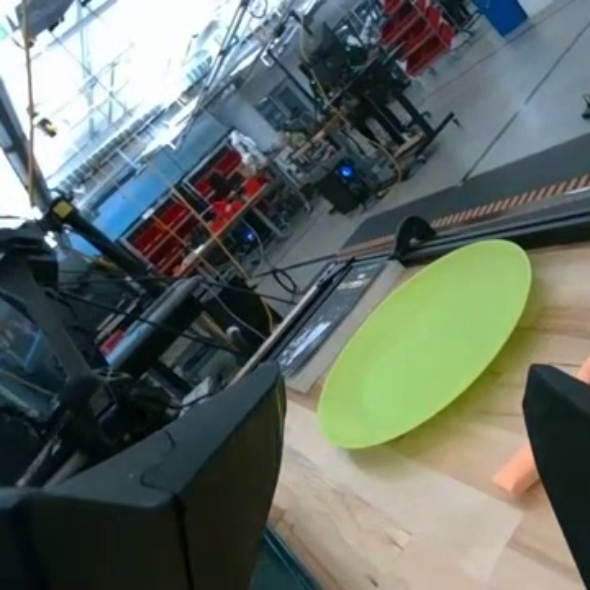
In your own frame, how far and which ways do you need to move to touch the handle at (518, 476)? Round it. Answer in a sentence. The move is 8 centimeters right, 14 centimeters down and 15 centimeters forward.
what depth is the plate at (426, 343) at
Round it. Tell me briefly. Roughly 52 centimeters from the viewpoint.
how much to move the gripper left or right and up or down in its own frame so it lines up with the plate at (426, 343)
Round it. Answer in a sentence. To center the plate at (426, 343) on the tool axis, the gripper moves 5 centimeters right and 16 centimeters down.
